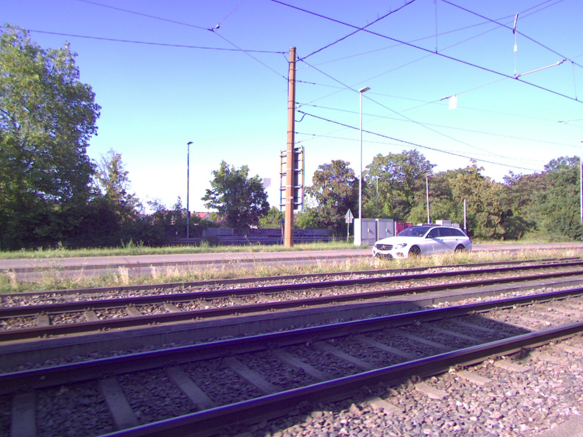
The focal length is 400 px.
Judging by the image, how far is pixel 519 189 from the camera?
67739mm

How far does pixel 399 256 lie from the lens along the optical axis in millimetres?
13215

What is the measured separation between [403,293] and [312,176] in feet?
138

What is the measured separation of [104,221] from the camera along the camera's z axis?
29.0 meters

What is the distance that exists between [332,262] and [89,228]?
72.7 ft

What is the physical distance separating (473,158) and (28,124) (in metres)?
45.4

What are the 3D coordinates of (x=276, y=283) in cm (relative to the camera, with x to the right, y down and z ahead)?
(-33, 137, 878)

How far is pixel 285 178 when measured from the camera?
75.2ft

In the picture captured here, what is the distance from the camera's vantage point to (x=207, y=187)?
1519 inches

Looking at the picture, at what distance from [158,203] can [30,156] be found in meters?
11.2

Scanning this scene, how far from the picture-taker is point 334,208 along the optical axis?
50218 millimetres

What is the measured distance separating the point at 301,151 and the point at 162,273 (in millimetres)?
15389

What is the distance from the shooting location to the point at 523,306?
24.6ft

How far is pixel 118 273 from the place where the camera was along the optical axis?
29.2 ft

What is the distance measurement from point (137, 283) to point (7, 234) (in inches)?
843

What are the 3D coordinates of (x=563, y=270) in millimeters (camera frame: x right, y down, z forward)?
(8242, 1509, 12862)

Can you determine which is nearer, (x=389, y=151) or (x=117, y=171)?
(x=117, y=171)

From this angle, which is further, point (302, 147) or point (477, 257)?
point (302, 147)

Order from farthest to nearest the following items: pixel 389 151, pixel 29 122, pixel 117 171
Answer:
pixel 389 151 → pixel 117 171 → pixel 29 122

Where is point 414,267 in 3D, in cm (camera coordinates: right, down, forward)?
(374, 144, 1263)

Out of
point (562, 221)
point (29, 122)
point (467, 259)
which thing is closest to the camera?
point (467, 259)

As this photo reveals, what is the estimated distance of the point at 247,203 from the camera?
38.3 m

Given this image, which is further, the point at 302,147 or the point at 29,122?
the point at 29,122
